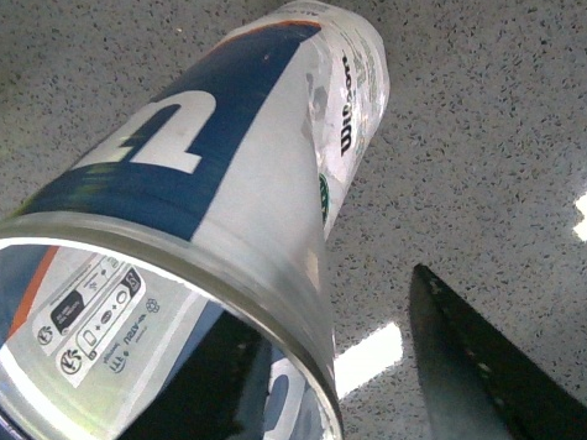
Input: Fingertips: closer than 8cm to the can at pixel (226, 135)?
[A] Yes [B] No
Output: [A] Yes
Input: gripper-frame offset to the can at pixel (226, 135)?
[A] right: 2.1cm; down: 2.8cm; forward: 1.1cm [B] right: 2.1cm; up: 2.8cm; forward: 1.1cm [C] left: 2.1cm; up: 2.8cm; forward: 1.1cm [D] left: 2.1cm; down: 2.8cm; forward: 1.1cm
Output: [C] left: 2.1cm; up: 2.8cm; forward: 1.1cm
